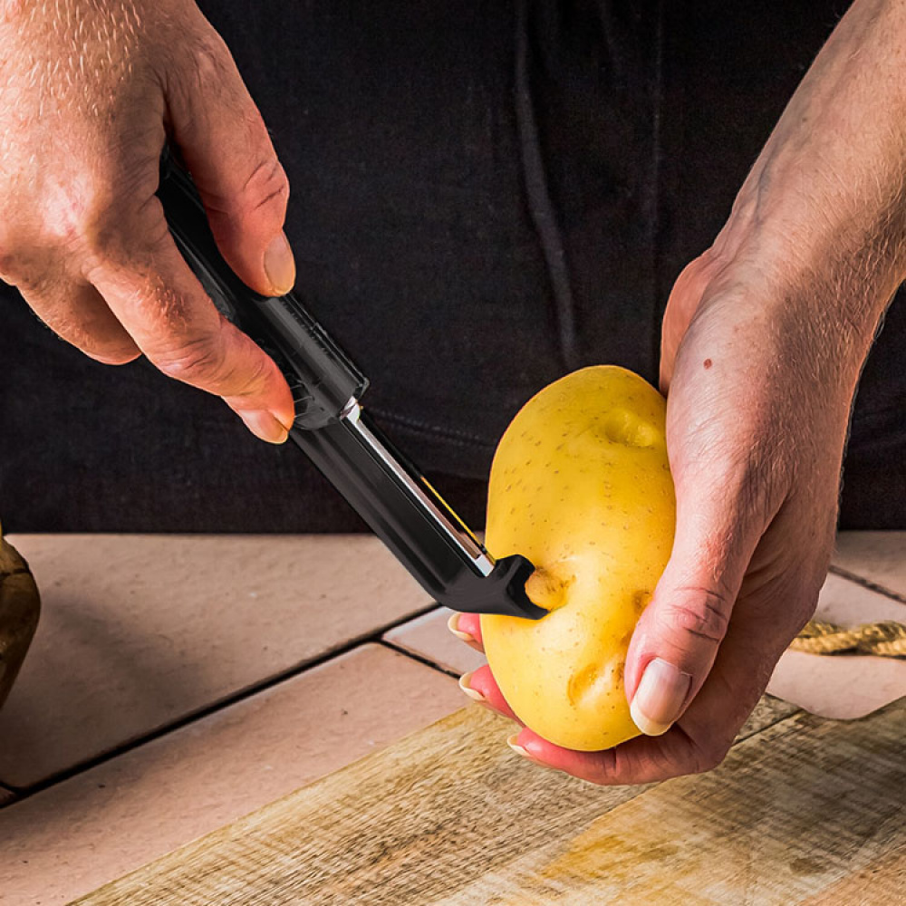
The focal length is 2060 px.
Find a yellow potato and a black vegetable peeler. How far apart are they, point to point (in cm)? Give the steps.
Yellow potato: at (579, 550), depth ≈ 51.7 cm
Black vegetable peeler: at (350, 430), depth ≈ 50.1 cm
Offset across the image ≈ 6.4 cm
Depth offset = 51.7 − 50.1 = 1.6 cm
Straight-line distance = √(offset across the image² + depth offset²) = √(6.4² + 1.6²) = 6.6 cm
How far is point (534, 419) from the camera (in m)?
0.56
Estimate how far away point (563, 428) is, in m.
0.54
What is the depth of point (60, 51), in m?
0.46
